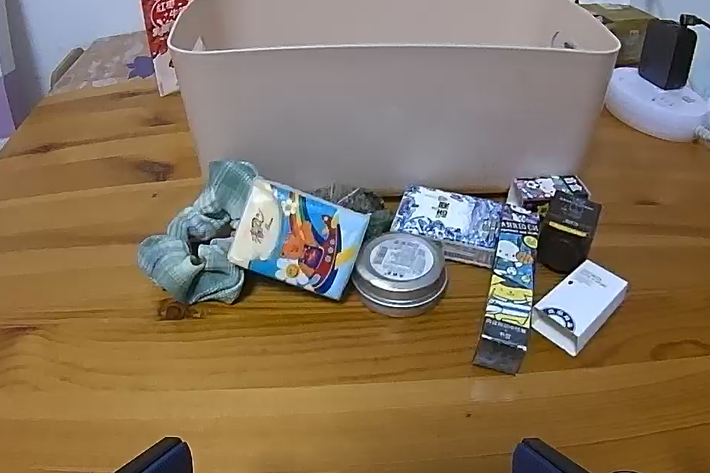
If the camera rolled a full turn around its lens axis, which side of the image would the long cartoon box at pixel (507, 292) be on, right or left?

right

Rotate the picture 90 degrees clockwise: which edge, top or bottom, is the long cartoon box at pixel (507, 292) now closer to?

bottom

